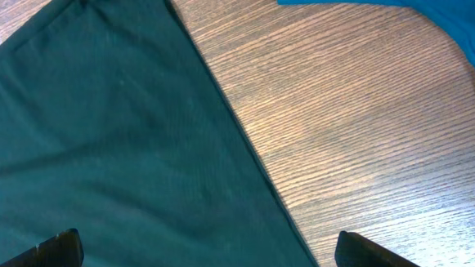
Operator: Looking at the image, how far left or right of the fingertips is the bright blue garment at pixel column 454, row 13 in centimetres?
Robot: right: 16.4 centimeters
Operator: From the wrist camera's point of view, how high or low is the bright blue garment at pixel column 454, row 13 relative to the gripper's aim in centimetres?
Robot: up: 7.9 centimeters
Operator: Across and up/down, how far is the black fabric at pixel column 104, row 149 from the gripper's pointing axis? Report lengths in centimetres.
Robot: left: 10.7 centimeters, then down: 3.7 centimeters
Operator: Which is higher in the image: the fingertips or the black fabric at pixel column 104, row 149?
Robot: the black fabric at pixel column 104, row 149
